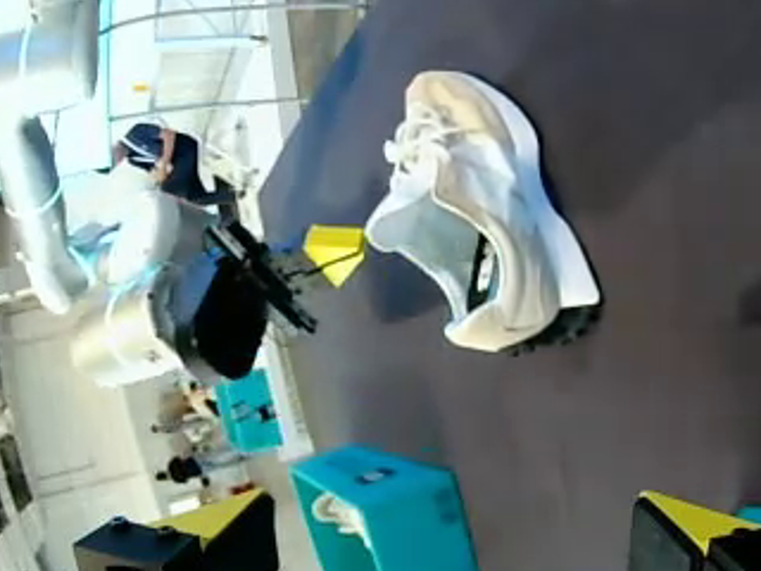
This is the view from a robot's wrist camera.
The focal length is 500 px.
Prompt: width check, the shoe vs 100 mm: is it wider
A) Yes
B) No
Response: A

